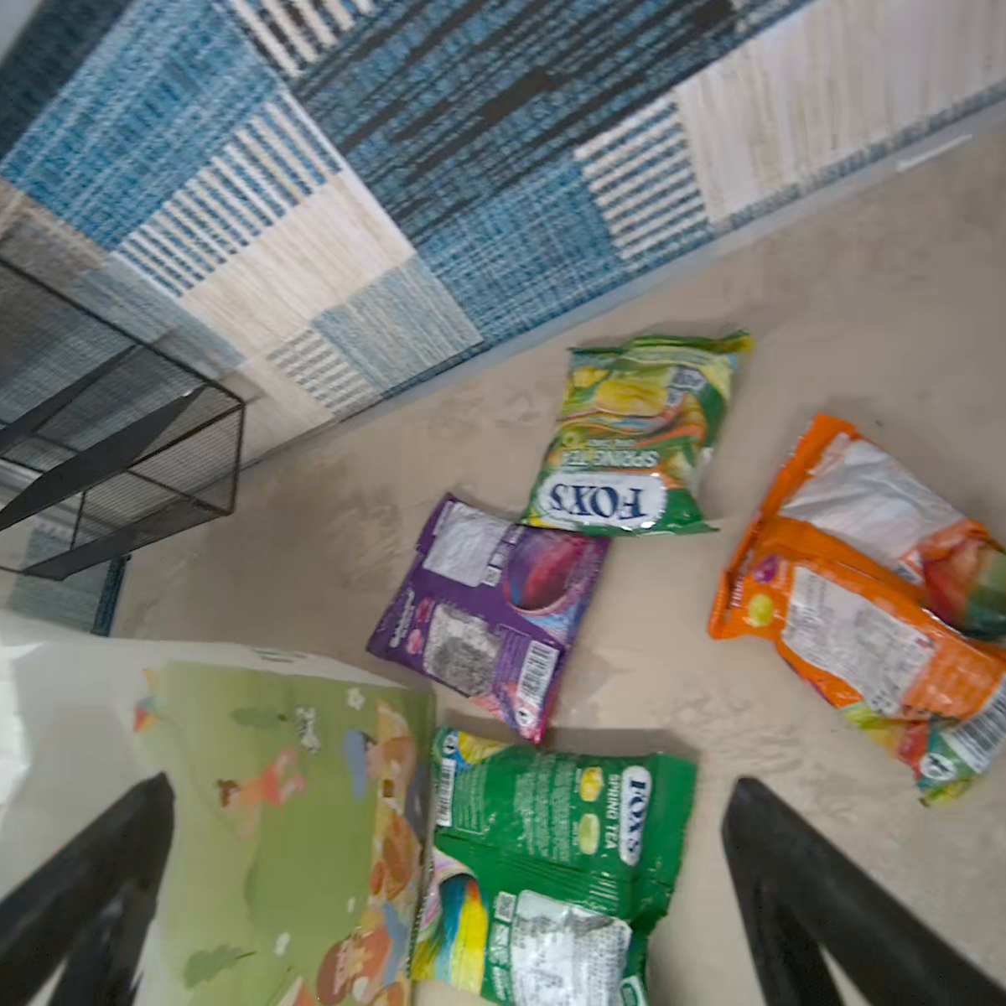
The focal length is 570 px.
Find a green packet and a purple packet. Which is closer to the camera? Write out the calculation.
Green packet: at (558, 836), depth ≈ 31.1 cm
Purple packet: at (485, 613), depth ≈ 39.3 cm
Compare the depths: 31.1 < 39.3
Closer: green packet
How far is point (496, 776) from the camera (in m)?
0.345
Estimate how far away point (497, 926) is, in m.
0.310
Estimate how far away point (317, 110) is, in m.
0.383
